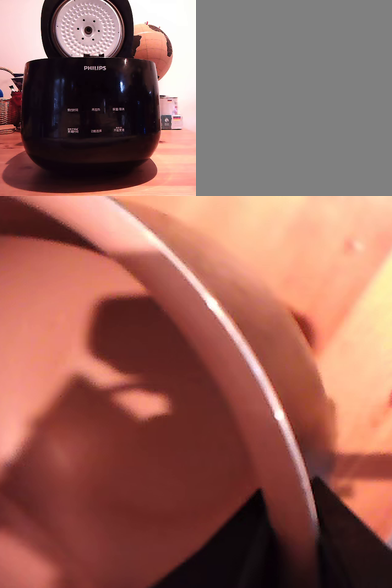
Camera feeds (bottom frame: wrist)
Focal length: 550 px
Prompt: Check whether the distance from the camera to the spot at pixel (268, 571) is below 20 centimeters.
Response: yes

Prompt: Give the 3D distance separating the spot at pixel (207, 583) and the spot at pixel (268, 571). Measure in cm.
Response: Straight line: 2.4 centimeters.

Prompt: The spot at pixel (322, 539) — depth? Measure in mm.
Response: 101 millimeters or so.

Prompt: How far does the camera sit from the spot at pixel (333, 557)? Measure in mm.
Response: 93 millimeters from the camera.

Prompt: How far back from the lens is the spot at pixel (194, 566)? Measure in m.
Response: Looks like 0.093 meters.

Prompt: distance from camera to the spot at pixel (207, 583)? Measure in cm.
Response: Looks like 8.7 centimeters.

